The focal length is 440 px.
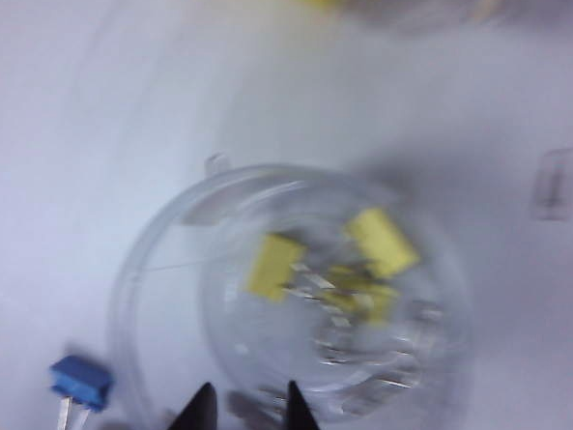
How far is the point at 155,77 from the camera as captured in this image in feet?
0.688

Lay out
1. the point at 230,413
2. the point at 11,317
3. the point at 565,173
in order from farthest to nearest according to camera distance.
the point at 11,317, the point at 230,413, the point at 565,173

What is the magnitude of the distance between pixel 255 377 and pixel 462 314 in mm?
90

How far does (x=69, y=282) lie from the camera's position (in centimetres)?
21.2

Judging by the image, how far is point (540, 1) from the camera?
0.578 feet

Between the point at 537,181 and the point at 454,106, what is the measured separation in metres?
0.044

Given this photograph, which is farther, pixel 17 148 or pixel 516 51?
pixel 17 148

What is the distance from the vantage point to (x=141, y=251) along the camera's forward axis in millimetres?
205

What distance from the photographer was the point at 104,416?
0.204 metres

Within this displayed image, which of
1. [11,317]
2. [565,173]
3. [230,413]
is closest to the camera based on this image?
[565,173]

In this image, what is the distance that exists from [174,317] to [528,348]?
0.147 m

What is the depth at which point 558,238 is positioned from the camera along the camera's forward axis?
169 mm

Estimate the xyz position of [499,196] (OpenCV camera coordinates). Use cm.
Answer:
(8.5, -0.7, 17.4)

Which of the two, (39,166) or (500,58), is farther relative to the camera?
(39,166)

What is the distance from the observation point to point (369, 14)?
19.0 cm

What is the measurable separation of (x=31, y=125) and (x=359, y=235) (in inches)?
6.72

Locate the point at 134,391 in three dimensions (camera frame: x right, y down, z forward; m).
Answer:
(-0.069, 0.080, 0.201)

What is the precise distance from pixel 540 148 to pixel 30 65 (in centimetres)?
24.0

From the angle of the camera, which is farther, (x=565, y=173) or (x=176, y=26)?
(x=176, y=26)

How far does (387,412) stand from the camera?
176mm

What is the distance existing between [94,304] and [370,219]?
0.134m

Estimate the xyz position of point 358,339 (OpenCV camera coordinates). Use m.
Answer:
(0.029, 0.051, 0.180)

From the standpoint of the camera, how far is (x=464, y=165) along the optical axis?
0.583 feet
